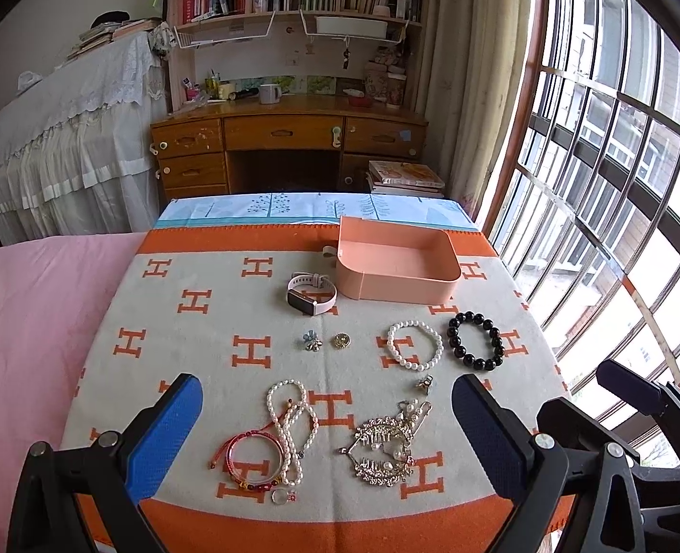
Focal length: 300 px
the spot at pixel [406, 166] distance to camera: 107 cm
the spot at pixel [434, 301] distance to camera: 40 cm
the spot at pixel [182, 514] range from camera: 18 cm
